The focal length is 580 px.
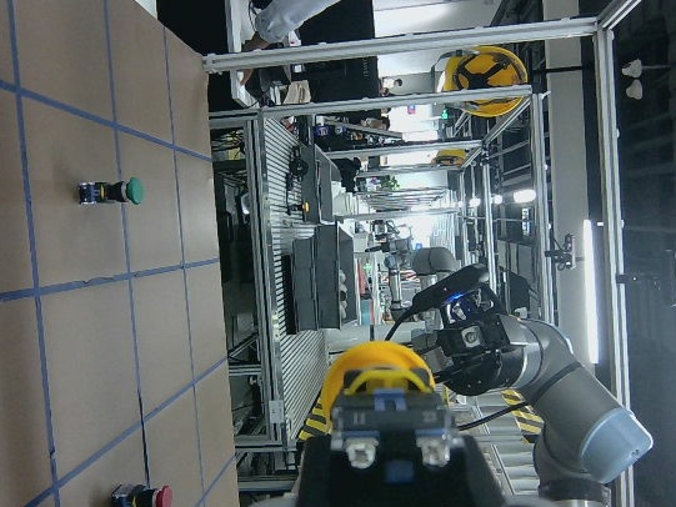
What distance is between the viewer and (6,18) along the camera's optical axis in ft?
2.214

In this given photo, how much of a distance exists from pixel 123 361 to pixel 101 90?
41.6cm

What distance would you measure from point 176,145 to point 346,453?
3.702 ft

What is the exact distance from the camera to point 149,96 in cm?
106.2

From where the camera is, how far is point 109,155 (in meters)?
0.897

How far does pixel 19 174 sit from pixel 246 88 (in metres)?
1.448

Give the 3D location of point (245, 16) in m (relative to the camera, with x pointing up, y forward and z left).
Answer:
(0.862, 2.127, 0.336)

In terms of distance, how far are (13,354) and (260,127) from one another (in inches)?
58.17

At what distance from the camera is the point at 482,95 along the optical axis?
189.7cm

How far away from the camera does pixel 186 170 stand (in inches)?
48.25

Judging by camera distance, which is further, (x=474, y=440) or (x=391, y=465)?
(x=474, y=440)

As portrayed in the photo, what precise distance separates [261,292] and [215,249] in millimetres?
636

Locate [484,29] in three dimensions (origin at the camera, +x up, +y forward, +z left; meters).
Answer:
(0.506, 1.310, -0.330)

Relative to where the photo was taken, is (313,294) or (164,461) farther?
(313,294)

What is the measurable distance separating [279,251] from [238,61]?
2.968ft

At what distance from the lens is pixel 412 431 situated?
0.135m

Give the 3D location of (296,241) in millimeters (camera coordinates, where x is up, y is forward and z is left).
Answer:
(47, 2294, 163)

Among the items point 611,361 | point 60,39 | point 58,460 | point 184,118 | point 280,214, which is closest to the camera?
point 58,460

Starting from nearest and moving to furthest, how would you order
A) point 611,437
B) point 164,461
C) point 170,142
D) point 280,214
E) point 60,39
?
point 611,437
point 60,39
point 164,461
point 170,142
point 280,214

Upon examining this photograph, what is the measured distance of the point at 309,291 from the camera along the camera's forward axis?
2290mm

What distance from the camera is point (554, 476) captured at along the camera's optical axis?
0.664 meters

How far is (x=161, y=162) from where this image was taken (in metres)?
1.099

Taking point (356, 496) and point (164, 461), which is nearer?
point (356, 496)
